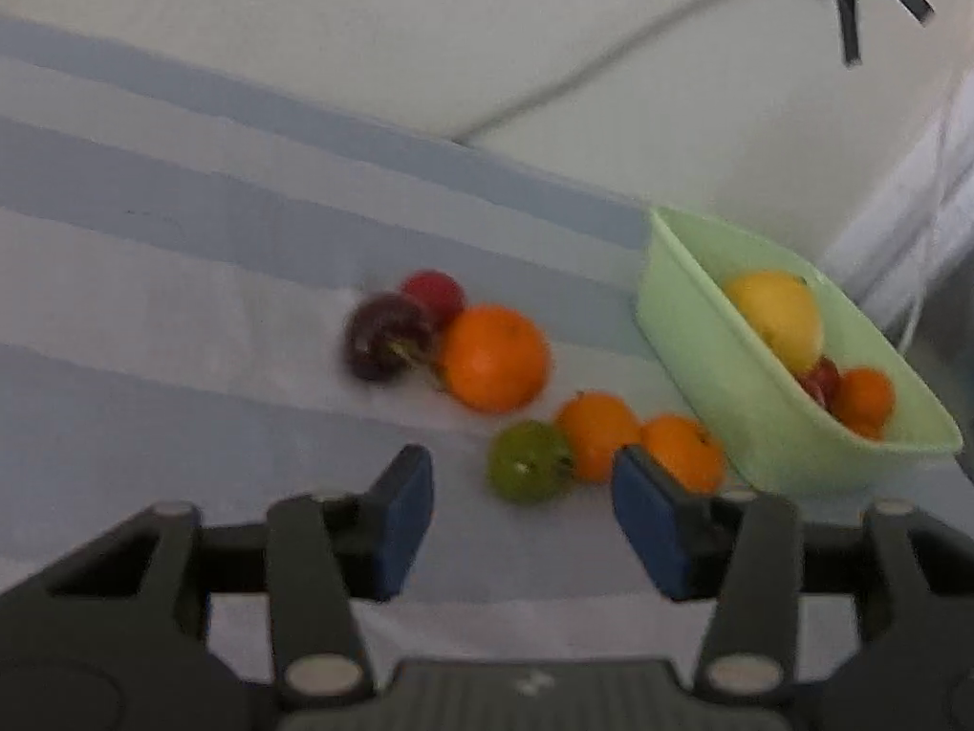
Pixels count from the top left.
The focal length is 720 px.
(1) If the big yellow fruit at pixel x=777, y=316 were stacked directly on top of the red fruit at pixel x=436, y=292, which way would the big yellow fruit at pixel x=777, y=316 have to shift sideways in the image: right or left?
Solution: Left
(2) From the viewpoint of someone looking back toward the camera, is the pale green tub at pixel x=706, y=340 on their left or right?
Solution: Left
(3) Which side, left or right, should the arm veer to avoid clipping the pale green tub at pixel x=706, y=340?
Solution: Left
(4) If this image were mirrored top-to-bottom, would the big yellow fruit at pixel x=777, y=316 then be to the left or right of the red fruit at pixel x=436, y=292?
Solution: Right
